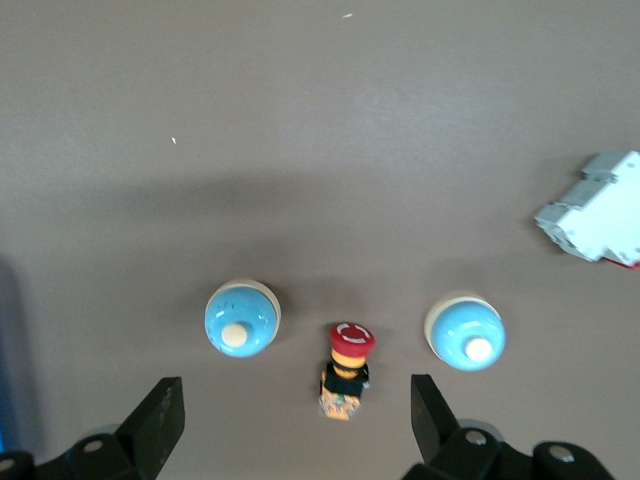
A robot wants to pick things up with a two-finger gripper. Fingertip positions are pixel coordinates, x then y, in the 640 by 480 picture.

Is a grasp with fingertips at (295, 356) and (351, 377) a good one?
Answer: No

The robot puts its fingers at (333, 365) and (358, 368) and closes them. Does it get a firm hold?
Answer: No

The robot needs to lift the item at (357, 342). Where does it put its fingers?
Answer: [[312, 361], [379, 373]]

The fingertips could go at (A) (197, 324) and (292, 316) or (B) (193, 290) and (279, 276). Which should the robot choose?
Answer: A

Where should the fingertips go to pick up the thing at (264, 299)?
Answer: [[200, 291], [287, 336]]

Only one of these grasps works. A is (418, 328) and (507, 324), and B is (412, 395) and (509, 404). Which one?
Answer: A

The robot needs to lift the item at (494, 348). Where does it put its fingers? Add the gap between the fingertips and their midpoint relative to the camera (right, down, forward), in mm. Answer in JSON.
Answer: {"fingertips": [[423, 356], [503, 299]], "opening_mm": 84, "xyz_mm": [120, 75, 331]}

